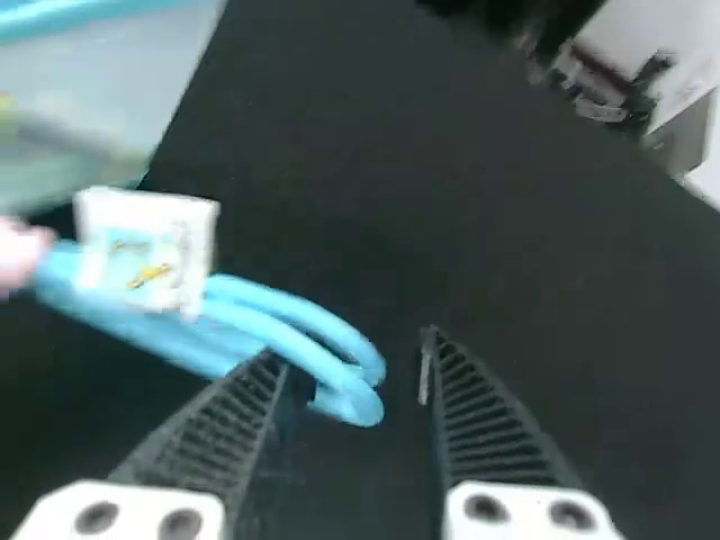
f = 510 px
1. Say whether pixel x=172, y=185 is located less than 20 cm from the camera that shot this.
No.
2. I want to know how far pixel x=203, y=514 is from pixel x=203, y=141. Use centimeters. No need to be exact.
30 cm.
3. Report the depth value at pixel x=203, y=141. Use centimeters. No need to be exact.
34 cm.
